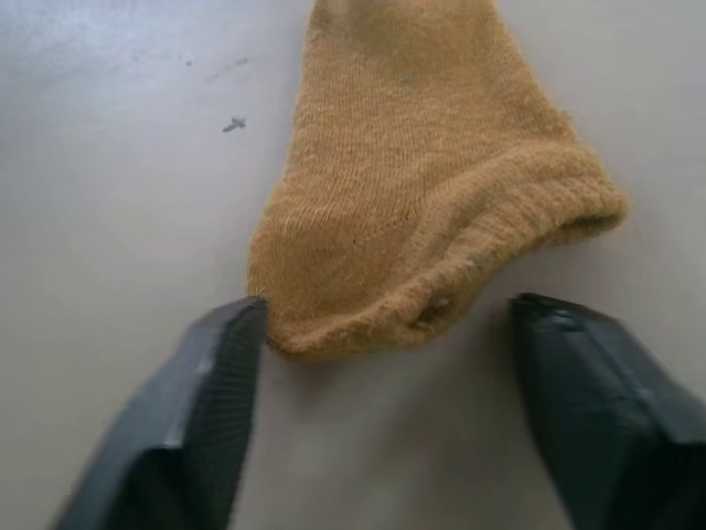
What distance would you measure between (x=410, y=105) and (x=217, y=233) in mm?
68

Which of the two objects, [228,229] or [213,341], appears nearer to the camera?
[213,341]

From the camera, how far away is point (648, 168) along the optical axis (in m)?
0.108

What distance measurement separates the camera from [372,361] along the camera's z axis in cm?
9.8

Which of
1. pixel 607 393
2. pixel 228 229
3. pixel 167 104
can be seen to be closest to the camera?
pixel 607 393

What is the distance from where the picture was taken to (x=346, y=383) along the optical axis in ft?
0.315

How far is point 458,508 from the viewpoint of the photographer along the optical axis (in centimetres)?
8.2

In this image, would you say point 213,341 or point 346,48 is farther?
point 346,48

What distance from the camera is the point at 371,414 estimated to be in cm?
9.3

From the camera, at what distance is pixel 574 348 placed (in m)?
0.071

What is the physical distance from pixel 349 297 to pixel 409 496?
1.71 inches

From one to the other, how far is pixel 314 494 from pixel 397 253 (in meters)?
0.055

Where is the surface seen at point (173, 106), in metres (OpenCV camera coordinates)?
(-0.065, -0.059, 0.162)

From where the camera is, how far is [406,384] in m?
0.094

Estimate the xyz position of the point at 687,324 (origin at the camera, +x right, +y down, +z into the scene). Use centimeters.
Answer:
(7.2, 1.2, 9.1)

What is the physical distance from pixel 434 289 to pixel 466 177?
0.102ft

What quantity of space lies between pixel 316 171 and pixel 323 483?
0.077m

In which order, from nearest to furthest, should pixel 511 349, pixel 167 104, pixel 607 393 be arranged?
pixel 607 393
pixel 511 349
pixel 167 104

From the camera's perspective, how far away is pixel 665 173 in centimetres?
10.6

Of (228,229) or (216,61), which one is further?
(216,61)

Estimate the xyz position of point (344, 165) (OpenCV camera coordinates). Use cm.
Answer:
(-0.1, -2.8, 12.0)

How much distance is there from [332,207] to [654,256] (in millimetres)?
75

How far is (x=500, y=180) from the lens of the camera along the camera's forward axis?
0.096m
